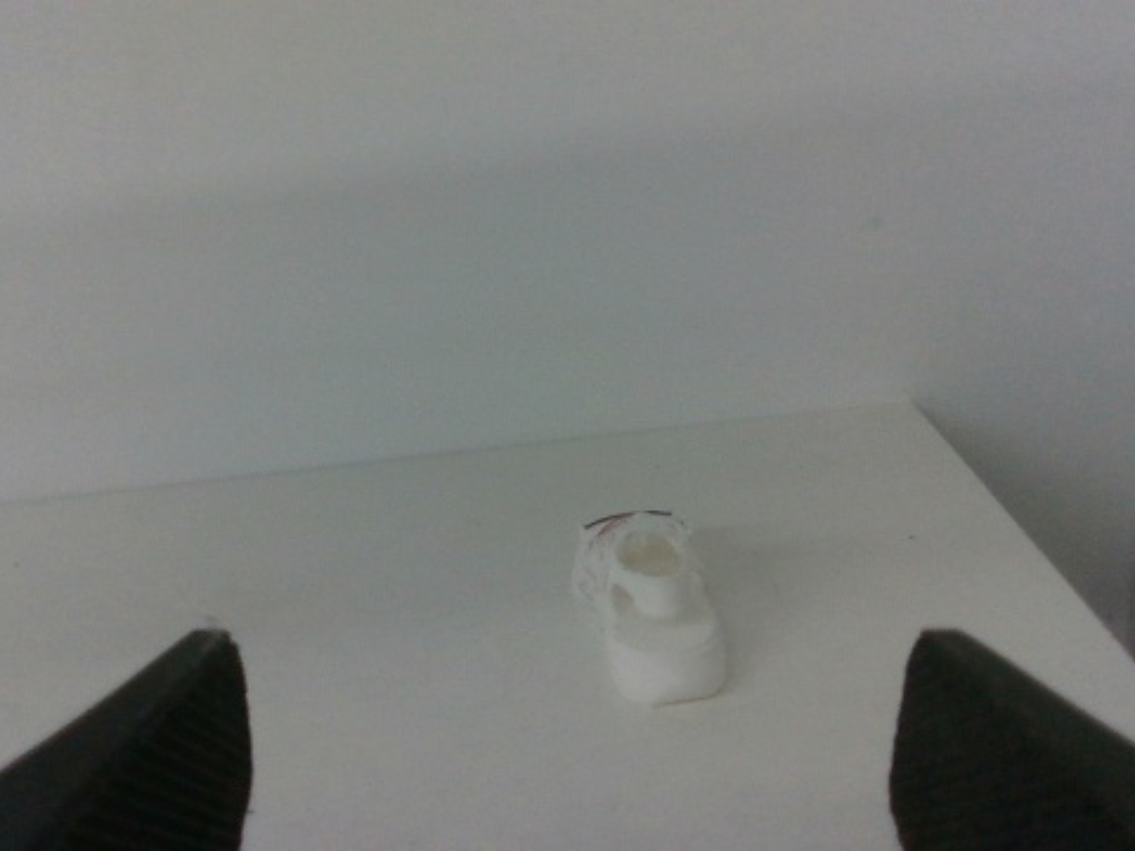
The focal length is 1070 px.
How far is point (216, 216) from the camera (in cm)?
60.3
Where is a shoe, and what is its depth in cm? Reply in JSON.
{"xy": [651, 618], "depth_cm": 41.8}
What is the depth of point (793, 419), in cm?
65.4
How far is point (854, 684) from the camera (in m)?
0.415
